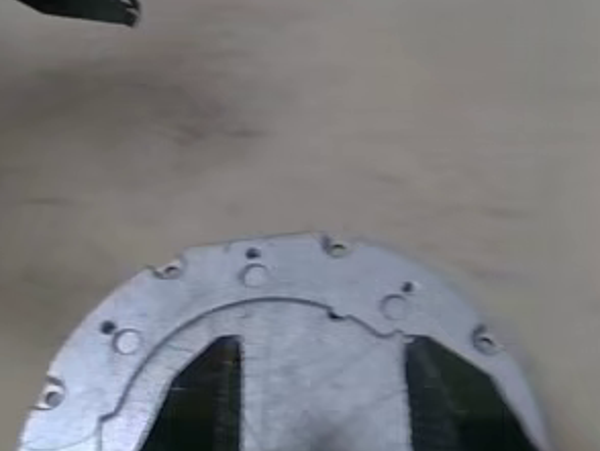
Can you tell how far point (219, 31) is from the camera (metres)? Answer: About 0.264 metres.
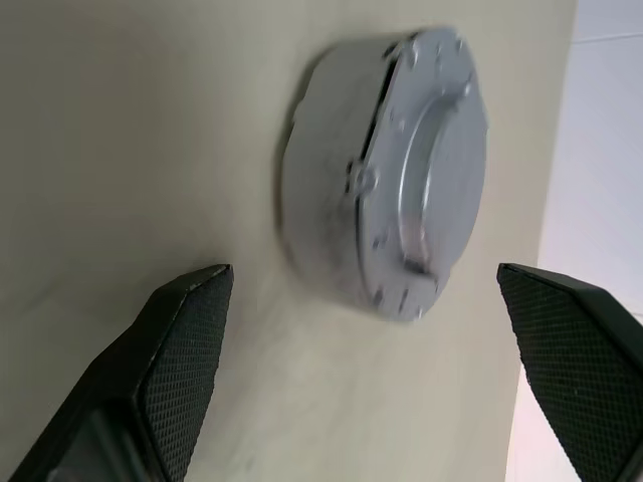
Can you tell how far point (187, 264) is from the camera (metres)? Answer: About 0.095 metres.
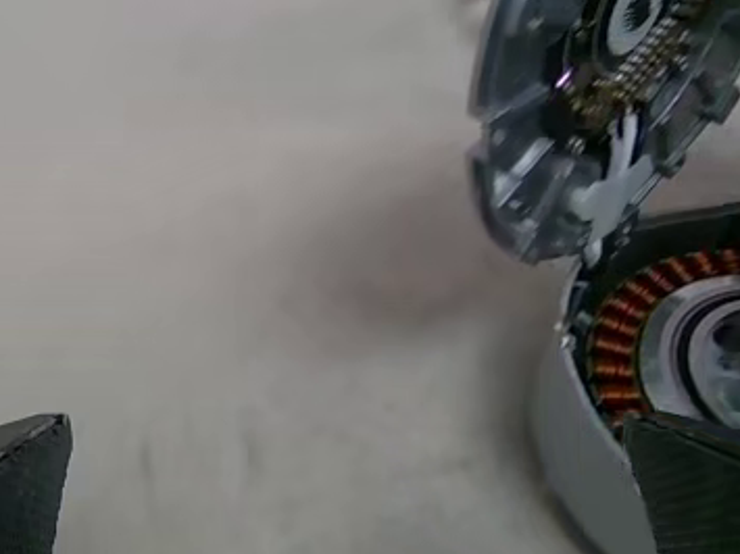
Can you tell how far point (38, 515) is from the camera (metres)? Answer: About 0.086 metres.
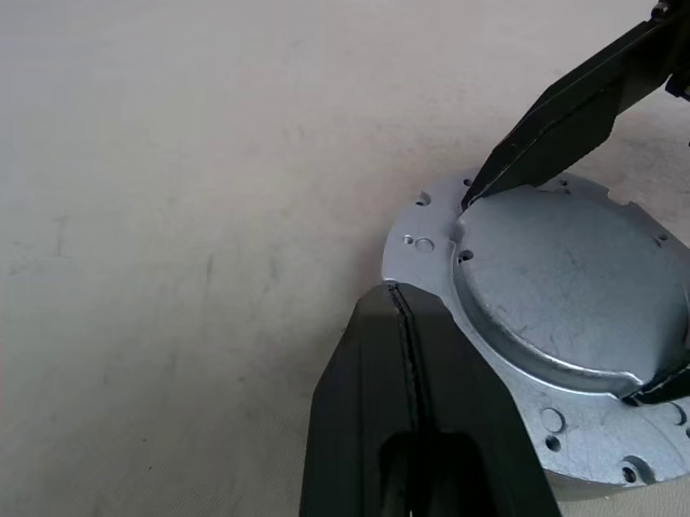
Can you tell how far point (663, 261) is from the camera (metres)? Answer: About 0.117 metres.
